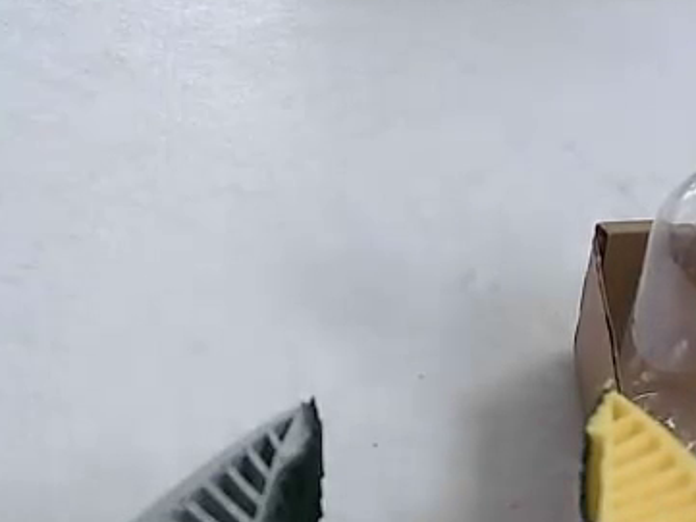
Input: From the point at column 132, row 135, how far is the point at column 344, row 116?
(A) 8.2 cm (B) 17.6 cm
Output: (A) 8.2 cm
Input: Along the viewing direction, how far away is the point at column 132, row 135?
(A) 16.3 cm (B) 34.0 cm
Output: (B) 34.0 cm
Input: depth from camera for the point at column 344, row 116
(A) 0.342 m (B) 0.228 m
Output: (A) 0.342 m
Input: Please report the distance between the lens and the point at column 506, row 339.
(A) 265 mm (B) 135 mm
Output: (A) 265 mm
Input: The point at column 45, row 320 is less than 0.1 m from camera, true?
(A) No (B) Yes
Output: (A) No
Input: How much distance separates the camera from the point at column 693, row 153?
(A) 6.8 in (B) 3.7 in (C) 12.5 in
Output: (C) 12.5 in
